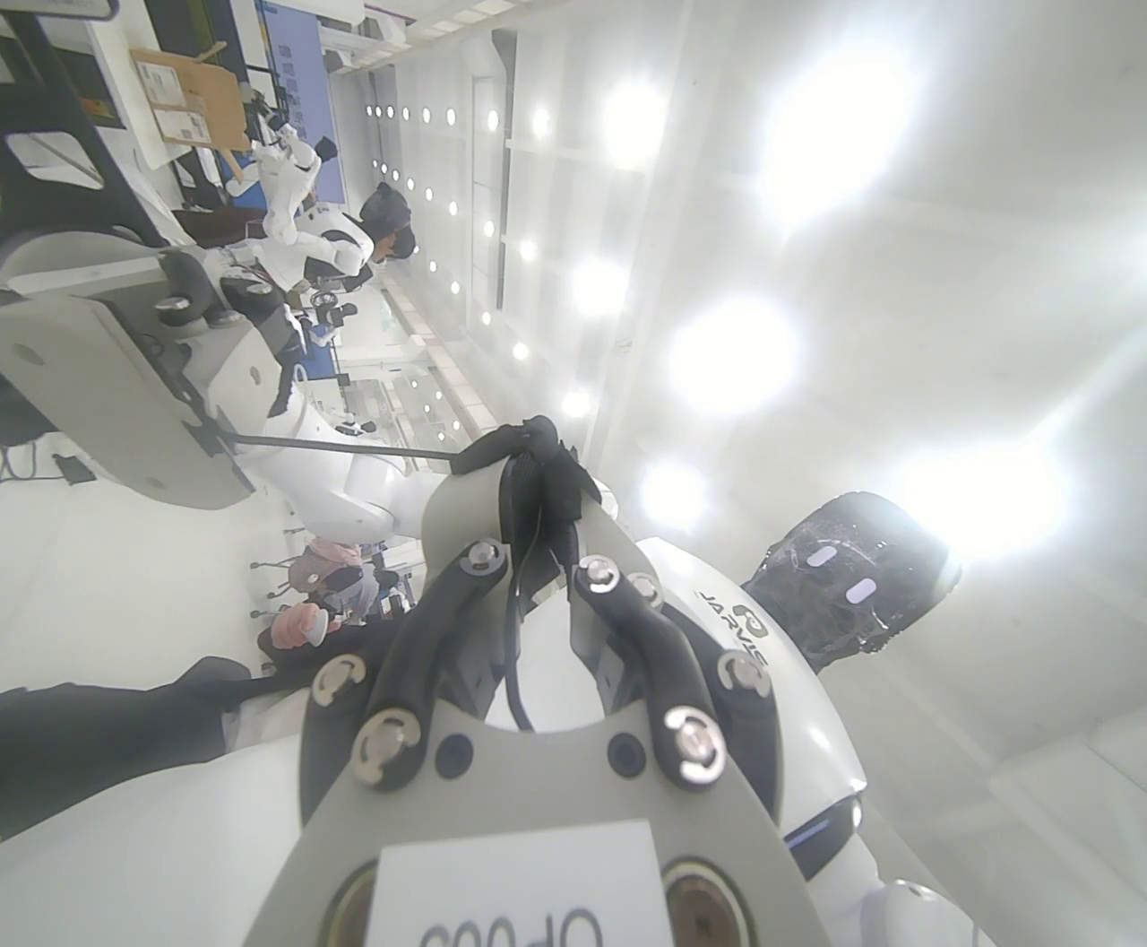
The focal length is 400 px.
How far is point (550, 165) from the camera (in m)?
5.001
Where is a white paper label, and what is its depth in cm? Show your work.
Location: (587, 886)
Edges: (375, 883), (660, 883)
Apparent span = 660 - 375 = 285 px
Physical span ≈ 3.3 cm
Depth = focal length · physical span / apparent span = 400 · 3.3 / 285 = 4.6 cm
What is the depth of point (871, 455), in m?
3.305
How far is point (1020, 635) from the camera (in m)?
2.951
